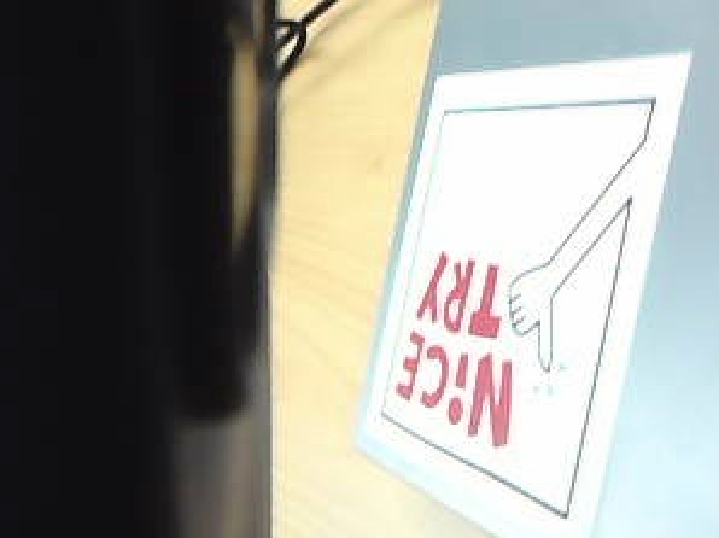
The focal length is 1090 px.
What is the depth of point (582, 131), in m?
0.21
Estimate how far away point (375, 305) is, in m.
0.33
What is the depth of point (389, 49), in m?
0.35
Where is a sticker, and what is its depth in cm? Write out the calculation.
Pixel: (544, 160)
Endpoints: (469, 514), (562, 65)
Span in the image = √((562 − 469)² + (514 − 65)²) = 459 px
True span ≈ 9.4 cm
Depth = focal length × true span / span in the image = 1090 × 9.4 / 459 = 22.3 cm
